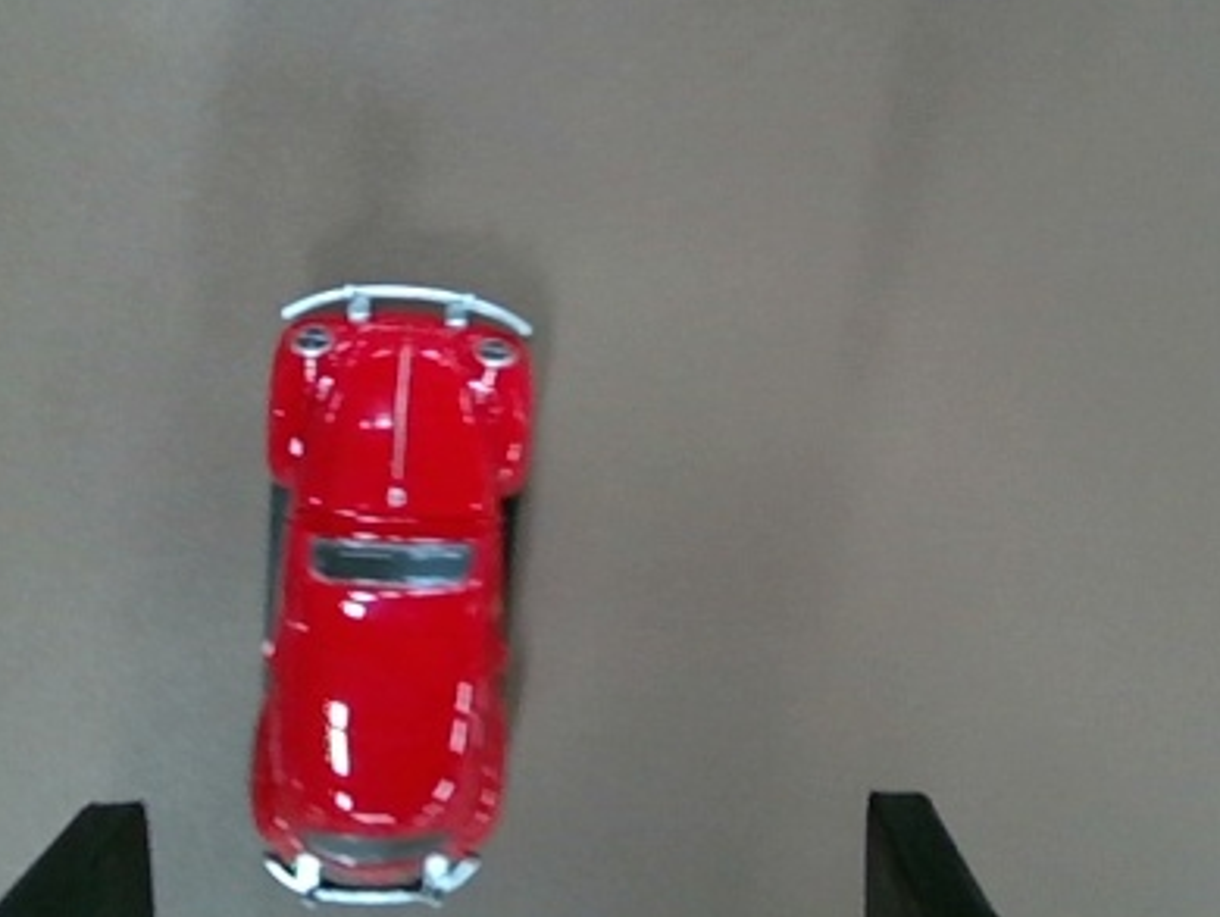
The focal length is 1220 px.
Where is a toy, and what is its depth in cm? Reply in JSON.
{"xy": [398, 383], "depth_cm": 21.1}
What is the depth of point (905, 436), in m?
0.25
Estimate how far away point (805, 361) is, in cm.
24.3
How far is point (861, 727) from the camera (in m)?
0.26
